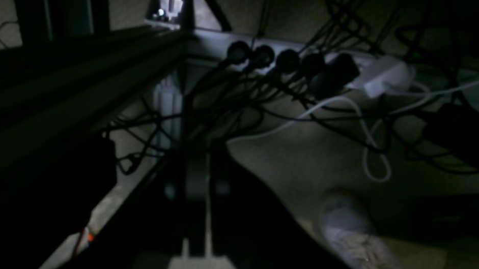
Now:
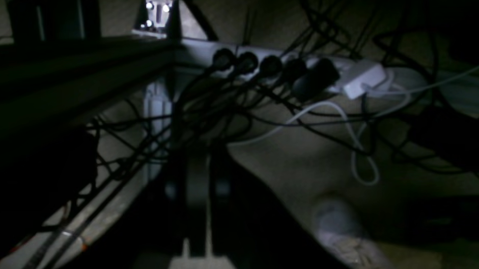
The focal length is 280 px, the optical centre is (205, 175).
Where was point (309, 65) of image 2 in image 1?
[327, 60]
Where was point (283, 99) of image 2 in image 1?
[299, 95]
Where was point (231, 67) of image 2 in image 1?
[247, 61]
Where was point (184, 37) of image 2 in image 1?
[197, 28]
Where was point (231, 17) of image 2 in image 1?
[247, 6]
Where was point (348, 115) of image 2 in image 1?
[363, 111]
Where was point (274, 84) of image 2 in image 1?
[290, 79]
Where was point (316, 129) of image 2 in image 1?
[329, 125]
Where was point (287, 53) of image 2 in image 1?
[306, 47]
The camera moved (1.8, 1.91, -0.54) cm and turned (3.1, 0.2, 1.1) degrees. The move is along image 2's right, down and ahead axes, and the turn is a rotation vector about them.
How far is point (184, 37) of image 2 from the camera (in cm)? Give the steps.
In image 1: (197, 28)
Lens distortion: small
Corrected for the turn = (197, 28) rotated by (-3.1, -0.2, -1.1) degrees = (194, 47)
Shift in x = 194 - 184 = 10 px
Pixels from centre = 194 - 205 = -11 px
Depth = (focal length · move right - pixels from centre · move ahead) / shift = (280 · 1.8 - (-11) · (-0.54)) / 10 = (504 - 5.94) / 10 = 498.06 / 10 = 49.8 cm
